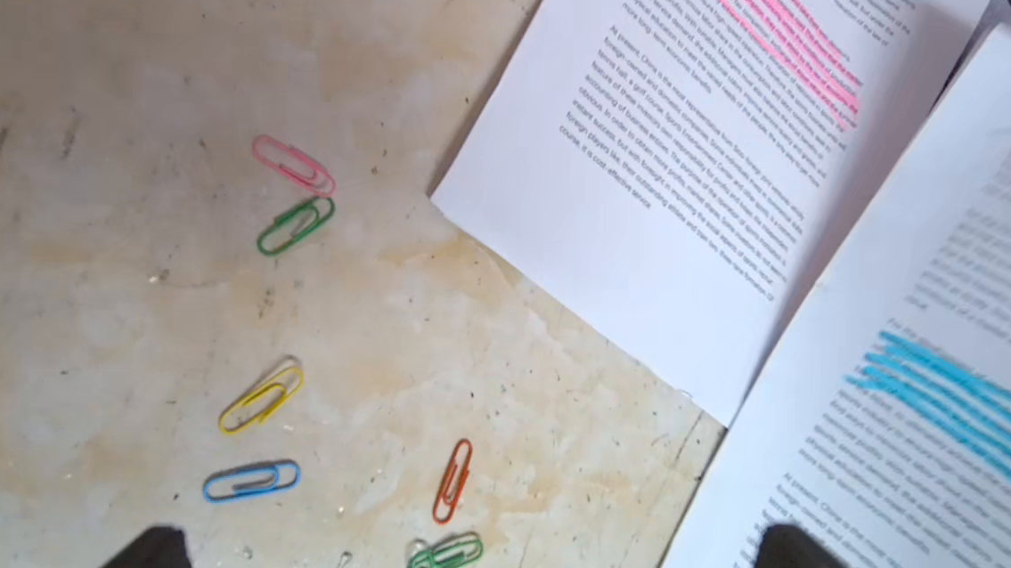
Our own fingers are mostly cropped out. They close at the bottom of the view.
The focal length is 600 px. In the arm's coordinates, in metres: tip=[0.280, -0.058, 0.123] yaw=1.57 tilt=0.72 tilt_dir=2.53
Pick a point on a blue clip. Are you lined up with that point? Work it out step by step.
Blue clip: pixel (254, 479)
Spot straight below the gripper: (311, 418)
Gap right in the picture ~ -0.017 m
Gap up in the picture ~ -0.016 m
Picture right, in the arm's axes = (cos(yaw), sin(yaw)) = (cos(1.57), sin(1.57)) = (0.001, 1.000)
Picture up, in the arm's axes = (-sin(yaw), cos(yaw)) = (-1.000, 0.001)
Move = gap right * picture right + gap up * picture up = -0.017 * (0.001, 1.000) + (-0.016) * (-1.000, 0.001) = (0.016, -0.017) m
New position = tip + move = (0.280, -0.058) + (0.016, -0.017) = (0.296, -0.075) m
Distance to move = sqrt(0.016**2 + (-0.017)**2) = 0.023 m
Lined up (within 0.02 m)? 0.023 >= 0.02, so no
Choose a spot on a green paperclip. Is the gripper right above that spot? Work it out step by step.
Green paperclip: pixel (313, 223)
Spot straight below the gripper: (311, 418)
Gap right in the picture ~ -0.001 m
Gap up in the picture ~ 0.060 m
Picture right, in the arm's axes = (cos(yaw), sin(yaw)) = (cos(1.57), sin(1.57)) = (0.001, 1.000)
Picture up, in the arm's axes = (-sin(yaw), cos(yaw)) = (-1.000, 0.001)
Move = gap right * picture right + gap up * picture up = -0.001 * (0.001, 1.000) + 0.060 * (-1.000, 0.001) = (-0.060, -0.001) m
New position = tip + move = (0.280, -0.058) + (-0.060, -0.001) = (0.220, -0.059) m
Distance to move = sqrt((-0.060)**2 + (-0.001)**2) = 0.060 m
Lined up (within 0.02 m)? 0.060 >= 0.02, so no
